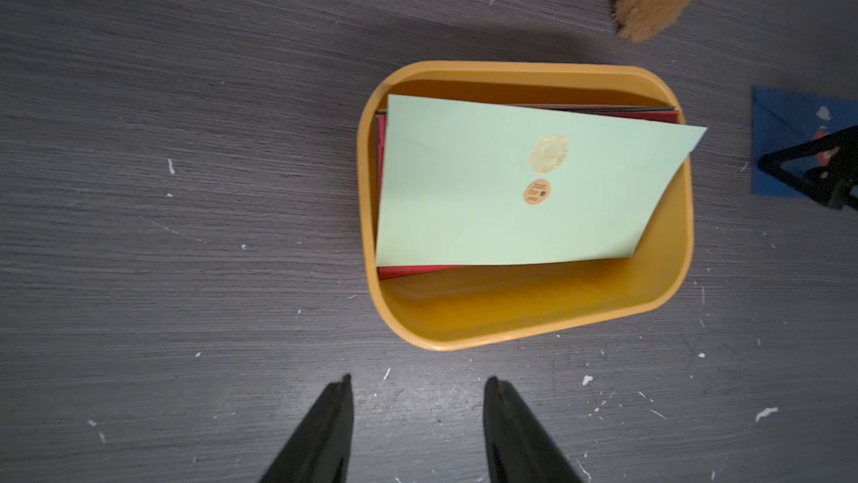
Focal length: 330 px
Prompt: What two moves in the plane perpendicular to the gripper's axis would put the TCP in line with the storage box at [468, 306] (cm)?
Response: 4.2 centimetres right, 7.6 centimetres down

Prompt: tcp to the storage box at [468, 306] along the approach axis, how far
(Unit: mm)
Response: 125 millimetres

